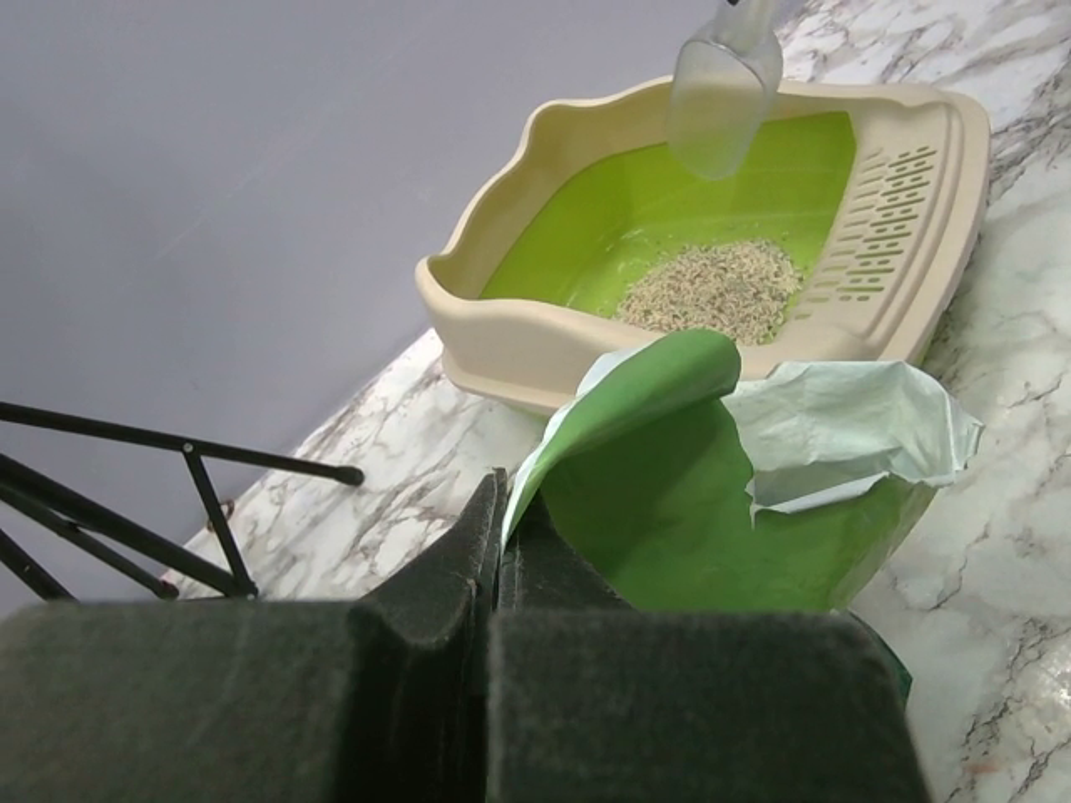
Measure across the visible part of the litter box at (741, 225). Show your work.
True size ≈ 35.1 cm
Edge pixels: (417, 272), (985, 191)
Apparent size = √((985 − 417)² + (272 − 191)²) = 574 px
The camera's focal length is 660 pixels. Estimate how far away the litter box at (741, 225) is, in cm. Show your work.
Depth = focal length × true size / apparent size = 660 × 35.1 / 574 = 40.4 cm
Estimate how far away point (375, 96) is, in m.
0.621
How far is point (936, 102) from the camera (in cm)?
37.9
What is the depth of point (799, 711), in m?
0.031
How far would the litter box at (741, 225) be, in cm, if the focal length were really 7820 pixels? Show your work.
Depth = focal length × true size / apparent size = 7820 × 35.1 / 574 = 478.2 cm
